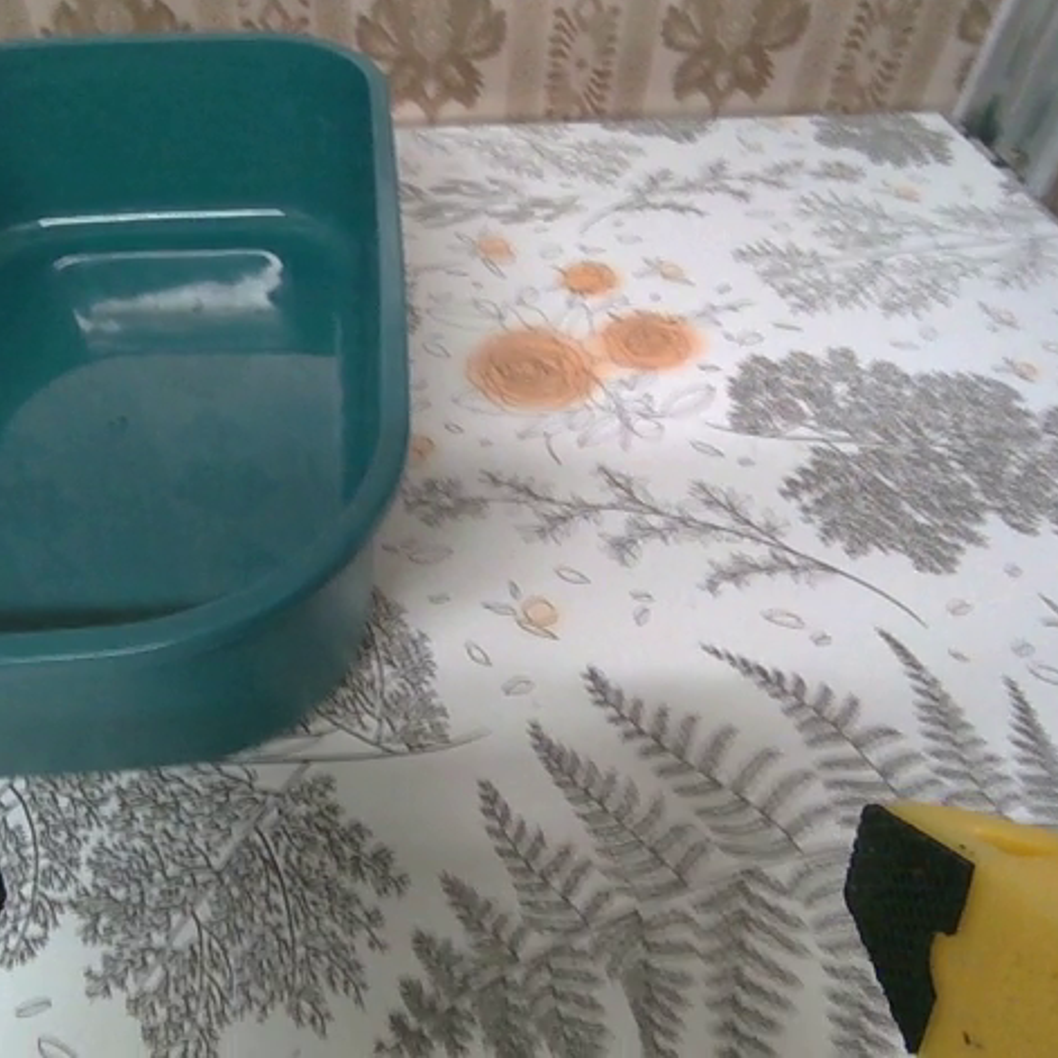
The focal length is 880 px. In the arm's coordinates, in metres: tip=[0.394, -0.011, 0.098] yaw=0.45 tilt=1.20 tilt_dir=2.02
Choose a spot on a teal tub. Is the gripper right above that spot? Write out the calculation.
Teal tub: at (28, 699)
Going straight down, the gripper lands at: (429, 1043)
Offset right in the image ≈ -0.063 m
Offset up in the image ≈ 0.038 m
Image right, in the arm's axes = (cos(yaw), sin(yaw)) = (cos(0.45), sin(0.45)) = (0.900, 0.435)
Image up, in the arm's axes = (-sin(yaw), cos(yaw)) = (-0.435, 0.900)
Move = offset right × image right + offset up × image up = -0.063 × (0.900, 0.435) + 0.038 × (-0.435, 0.900) = (-0.073, 0.007) m
New position = tip + move = (0.394, -0.011) + (-0.073, 0.007) = (0.321, -0.004) m
Distance to move = √((-0.073)² + 0.007²) = 0.073 m
Lined up (within 0.02 m)? 0.073 ≥ 0.02, so no
